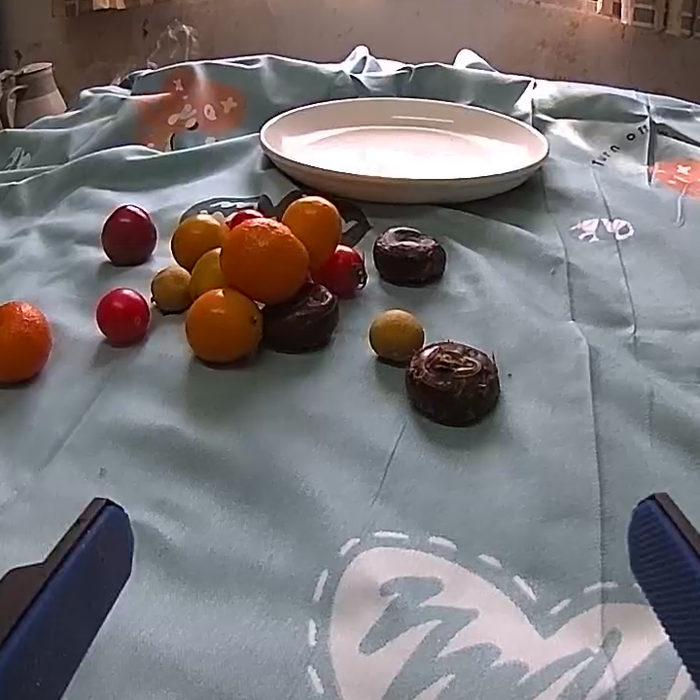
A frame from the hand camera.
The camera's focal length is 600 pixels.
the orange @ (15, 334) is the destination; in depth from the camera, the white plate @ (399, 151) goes closer
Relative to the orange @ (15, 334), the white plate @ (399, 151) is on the right in the image.
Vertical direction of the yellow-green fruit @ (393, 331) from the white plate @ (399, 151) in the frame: down
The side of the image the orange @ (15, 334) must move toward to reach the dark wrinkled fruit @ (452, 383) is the right.
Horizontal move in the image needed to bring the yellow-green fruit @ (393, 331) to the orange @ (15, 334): left.
